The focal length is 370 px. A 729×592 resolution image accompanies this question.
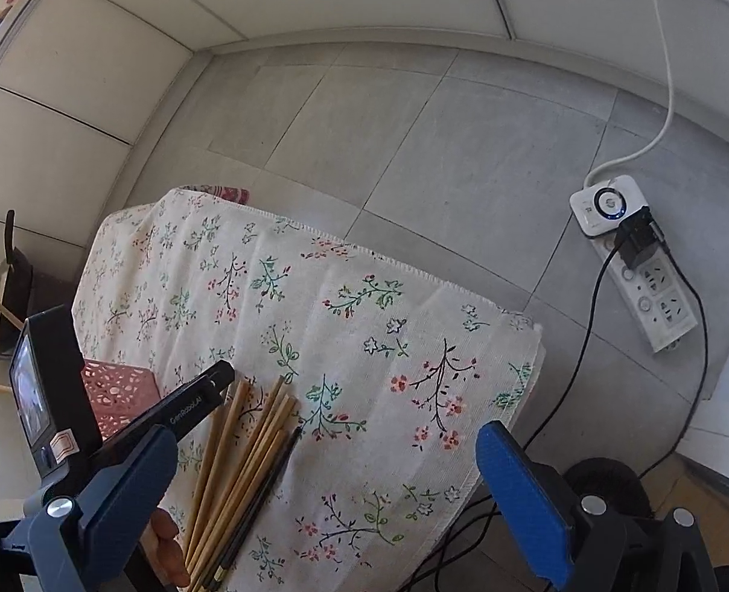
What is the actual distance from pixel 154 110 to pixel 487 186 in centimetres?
117.1

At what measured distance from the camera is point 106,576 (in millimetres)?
48

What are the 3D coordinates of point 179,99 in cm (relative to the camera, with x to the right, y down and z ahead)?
(-64.6, -73.5, 109.5)

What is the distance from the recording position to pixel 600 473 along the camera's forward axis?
1.060ft

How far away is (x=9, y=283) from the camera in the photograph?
26.25 inches

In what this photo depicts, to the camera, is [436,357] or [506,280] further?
[506,280]

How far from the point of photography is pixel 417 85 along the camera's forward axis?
1.968 feet

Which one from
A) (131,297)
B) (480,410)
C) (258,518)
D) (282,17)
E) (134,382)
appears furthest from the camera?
(282,17)

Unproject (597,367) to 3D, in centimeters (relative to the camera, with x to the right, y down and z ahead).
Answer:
(27.8, 7.8, 37.1)

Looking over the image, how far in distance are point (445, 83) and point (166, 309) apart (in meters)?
0.571

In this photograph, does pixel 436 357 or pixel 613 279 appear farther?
pixel 613 279

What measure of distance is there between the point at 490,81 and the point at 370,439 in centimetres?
58.9

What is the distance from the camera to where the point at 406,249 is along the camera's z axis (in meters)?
0.537

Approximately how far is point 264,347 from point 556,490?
0.234 m

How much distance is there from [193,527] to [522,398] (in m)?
0.299

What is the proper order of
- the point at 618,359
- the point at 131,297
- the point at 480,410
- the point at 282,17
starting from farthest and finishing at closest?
1. the point at 282,17
2. the point at 131,297
3. the point at 618,359
4. the point at 480,410

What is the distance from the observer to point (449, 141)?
543 millimetres

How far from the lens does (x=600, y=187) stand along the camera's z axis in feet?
1.220

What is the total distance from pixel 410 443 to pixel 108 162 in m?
1.325

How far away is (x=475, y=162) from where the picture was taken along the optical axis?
0.513 m

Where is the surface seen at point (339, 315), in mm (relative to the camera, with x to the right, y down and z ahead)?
(-16, 13, 242)

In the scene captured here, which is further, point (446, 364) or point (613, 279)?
point (613, 279)

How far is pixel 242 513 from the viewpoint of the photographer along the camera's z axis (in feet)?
0.792
